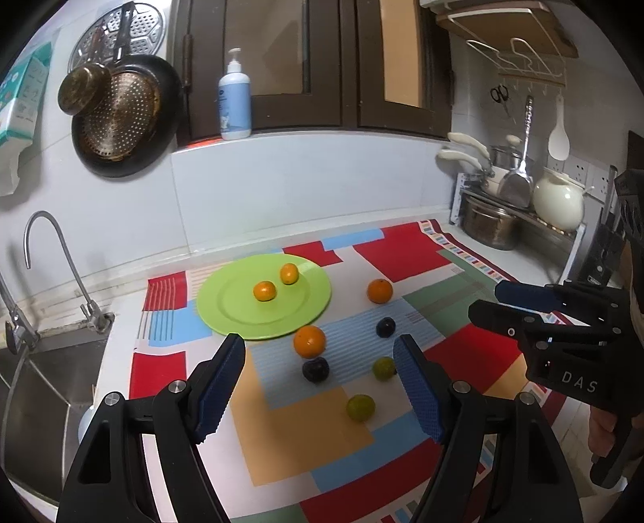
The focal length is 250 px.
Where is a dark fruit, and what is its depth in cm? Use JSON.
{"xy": [314, 369], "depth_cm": 25.7}
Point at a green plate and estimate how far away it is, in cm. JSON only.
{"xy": [229, 307], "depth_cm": 36.8}
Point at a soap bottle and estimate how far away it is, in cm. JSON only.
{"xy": [236, 84], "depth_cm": 32.3}
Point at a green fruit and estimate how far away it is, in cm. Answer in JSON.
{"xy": [361, 407], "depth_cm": 21.5}
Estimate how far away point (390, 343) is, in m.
0.312
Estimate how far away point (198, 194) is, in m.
0.400
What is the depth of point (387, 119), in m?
0.527
